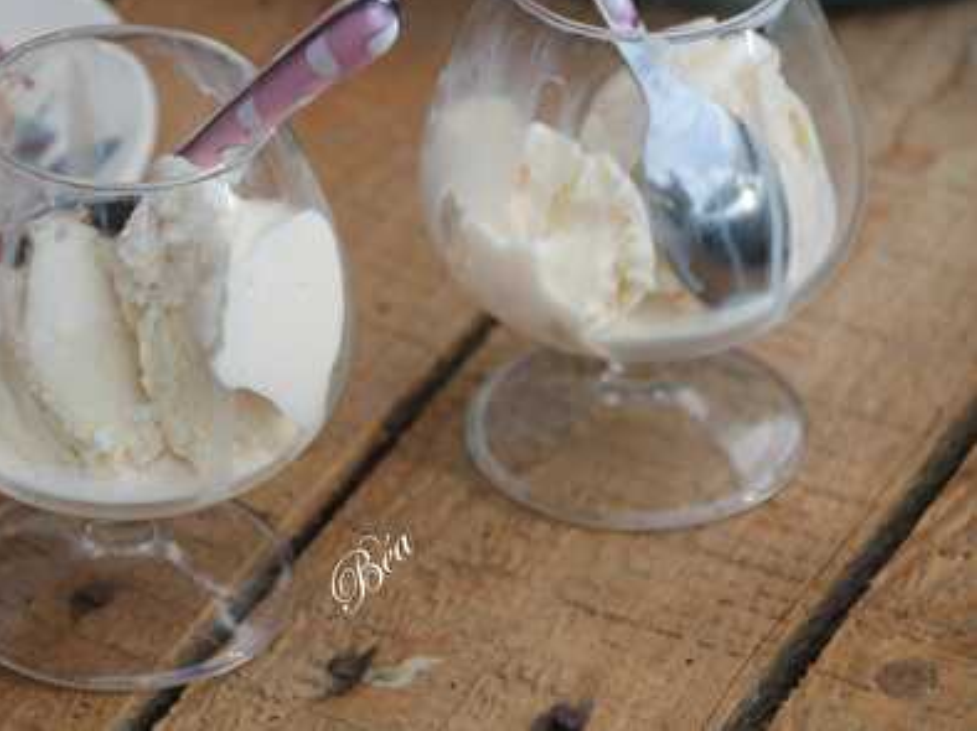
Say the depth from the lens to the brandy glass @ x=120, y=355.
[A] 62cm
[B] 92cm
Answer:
[A] 62cm
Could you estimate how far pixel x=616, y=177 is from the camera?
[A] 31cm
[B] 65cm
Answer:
[B] 65cm
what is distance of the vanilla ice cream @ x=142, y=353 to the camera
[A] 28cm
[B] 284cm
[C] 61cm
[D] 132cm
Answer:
[C] 61cm
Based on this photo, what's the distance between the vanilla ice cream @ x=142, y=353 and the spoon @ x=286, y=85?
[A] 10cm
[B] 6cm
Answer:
[B] 6cm
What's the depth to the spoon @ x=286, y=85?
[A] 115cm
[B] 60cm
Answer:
[B] 60cm
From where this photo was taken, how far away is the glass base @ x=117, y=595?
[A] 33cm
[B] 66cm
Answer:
[B] 66cm
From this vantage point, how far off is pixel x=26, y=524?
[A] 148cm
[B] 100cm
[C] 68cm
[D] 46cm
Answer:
[C] 68cm
